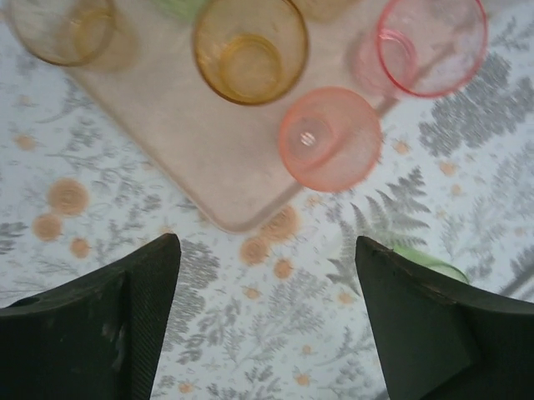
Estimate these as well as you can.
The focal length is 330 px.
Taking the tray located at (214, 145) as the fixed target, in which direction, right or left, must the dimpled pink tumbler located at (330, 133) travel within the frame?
left
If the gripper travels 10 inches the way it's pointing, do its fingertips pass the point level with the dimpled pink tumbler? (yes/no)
yes
